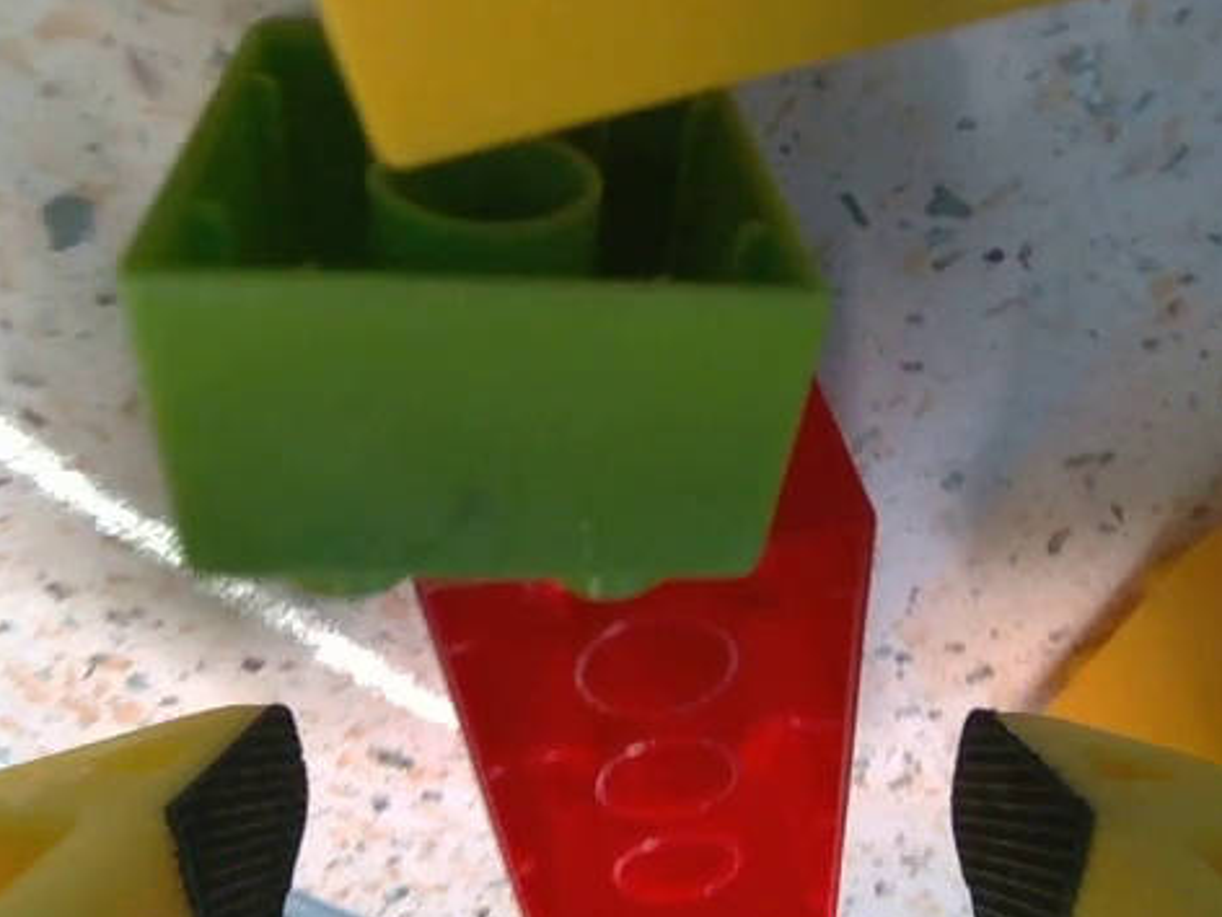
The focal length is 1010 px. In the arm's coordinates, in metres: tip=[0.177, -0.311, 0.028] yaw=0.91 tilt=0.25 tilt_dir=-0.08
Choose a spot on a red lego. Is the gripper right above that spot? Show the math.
Red lego: pixel (661, 739)
Spot straight below the gripper: (627, 760)
Gap right in the image ~ 0.002 m
Gap up in the image ~ 0.009 m
Image right, in the arm's axes = (cos(yaw), sin(yaw)) = (cos(0.91), sin(0.91)) = (0.614, 0.790)
Image up, in the arm's axes = (-sin(yaw), cos(yaw)) = (-0.790, 0.614)
Move = gap right * image right + gap up * image up = 0.002 * (0.614, 0.790) + 0.009 * (-0.790, 0.614) = (-0.006, 0.007) m
Target = tip + move = (0.177, -0.311) + (-0.006, 0.007) = (0.171, -0.304) m
Distance to move = sqrt((-0.006)**2 + 0.007**2) = 0.009 m
Lined up (within 0.02 m)? 0.009 < 0.02, so yes
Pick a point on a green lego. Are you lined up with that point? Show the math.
Green lego: pixel (449, 410)
Spot straight below the gripper: (627, 760)
Gap right in the image ~ -0.010 m
Gap up in the image ~ 0.054 m
Image right, in the arm's axes = (cos(yaw), sin(yaw)) = (cos(0.91), sin(0.91)) = (0.614, 0.790)
Image up, in the arm's axes = (-sin(yaw), cos(yaw)) = (-0.790, 0.614)
Move = gap right * image right + gap up * image up = -0.010 * (0.614, 0.790) + 0.054 * (-0.790, 0.614) = (-0.049, 0.025) m
Target = tip + move = (0.177, -0.311) + (-0.049, 0.025) = (0.128, -0.286) m
Distance to move = sqrt((-0.049)**2 + 0.025**2) = 0.055 m
Lined up (within 0.02 m)? 0.055 >= 0.02, so no
